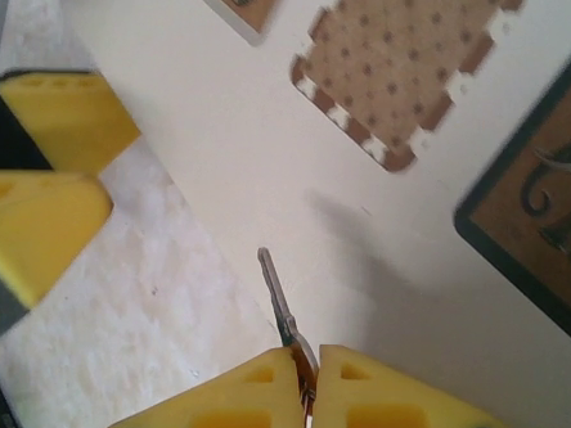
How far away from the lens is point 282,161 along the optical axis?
0.12 metres

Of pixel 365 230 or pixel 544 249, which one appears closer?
pixel 544 249

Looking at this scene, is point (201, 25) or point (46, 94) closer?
point (201, 25)

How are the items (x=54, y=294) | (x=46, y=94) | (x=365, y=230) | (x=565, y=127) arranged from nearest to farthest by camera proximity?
(x=565, y=127) < (x=365, y=230) < (x=46, y=94) < (x=54, y=294)

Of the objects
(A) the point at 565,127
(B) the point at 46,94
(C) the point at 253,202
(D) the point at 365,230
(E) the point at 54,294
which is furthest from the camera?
(E) the point at 54,294

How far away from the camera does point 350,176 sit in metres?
0.10

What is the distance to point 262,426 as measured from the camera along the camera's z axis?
0.236 feet

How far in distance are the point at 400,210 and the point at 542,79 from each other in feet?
0.11

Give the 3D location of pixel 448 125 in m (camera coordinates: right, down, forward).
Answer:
(0.028, -0.015, 0.086)

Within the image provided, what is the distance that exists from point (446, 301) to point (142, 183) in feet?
0.86

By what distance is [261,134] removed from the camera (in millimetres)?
120

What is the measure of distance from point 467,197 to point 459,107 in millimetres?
15

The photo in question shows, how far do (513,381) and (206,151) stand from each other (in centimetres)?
9.1

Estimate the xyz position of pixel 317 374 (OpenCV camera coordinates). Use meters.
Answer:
(0.005, 0.026, 0.083)

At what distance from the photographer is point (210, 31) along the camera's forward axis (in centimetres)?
13.5

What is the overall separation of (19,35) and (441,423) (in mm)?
547

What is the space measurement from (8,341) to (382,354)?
1.535ft

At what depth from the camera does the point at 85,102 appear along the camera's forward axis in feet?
0.69

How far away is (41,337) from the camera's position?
0.42m

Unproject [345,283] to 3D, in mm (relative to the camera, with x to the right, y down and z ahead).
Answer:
(12, 14, 102)

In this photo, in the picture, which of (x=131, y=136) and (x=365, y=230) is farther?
(x=131, y=136)

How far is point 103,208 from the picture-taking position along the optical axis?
0.16 metres

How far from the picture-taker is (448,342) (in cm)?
8.6
